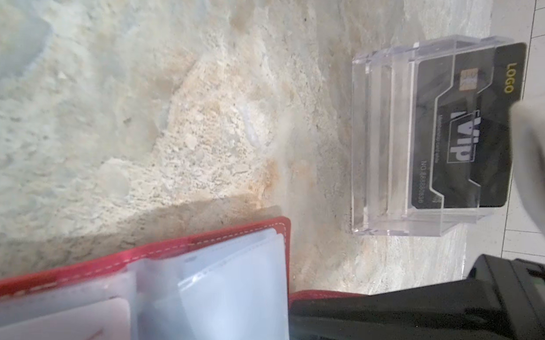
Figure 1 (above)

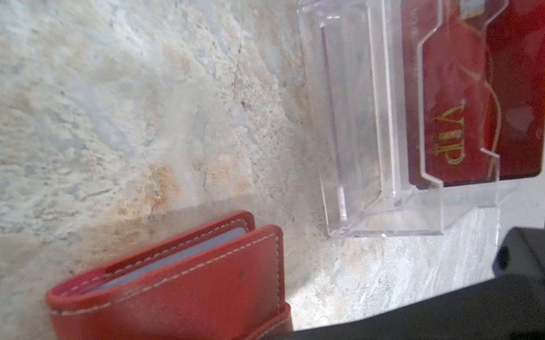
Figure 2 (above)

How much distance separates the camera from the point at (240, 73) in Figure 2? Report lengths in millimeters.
113 mm
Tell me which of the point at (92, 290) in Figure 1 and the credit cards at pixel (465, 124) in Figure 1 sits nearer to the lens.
The point at (92, 290) in Figure 1
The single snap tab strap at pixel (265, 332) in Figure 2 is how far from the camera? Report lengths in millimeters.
101 mm
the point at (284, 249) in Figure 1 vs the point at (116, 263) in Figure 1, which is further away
The point at (284, 249) in Figure 1
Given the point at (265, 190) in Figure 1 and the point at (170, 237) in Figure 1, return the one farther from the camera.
The point at (265, 190) in Figure 1
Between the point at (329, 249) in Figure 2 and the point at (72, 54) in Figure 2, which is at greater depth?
The point at (329, 249) in Figure 2
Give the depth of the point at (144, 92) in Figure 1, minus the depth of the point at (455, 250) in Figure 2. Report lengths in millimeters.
-253 mm
